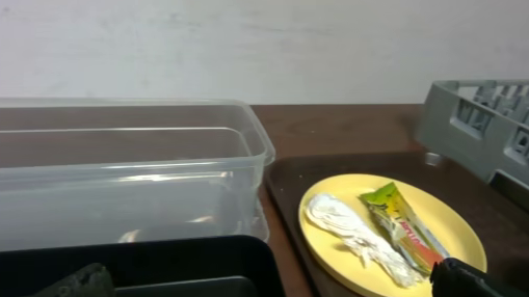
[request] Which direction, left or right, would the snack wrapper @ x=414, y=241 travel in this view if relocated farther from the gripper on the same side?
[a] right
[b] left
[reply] [a]
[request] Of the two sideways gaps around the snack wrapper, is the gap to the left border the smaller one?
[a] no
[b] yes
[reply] [a]
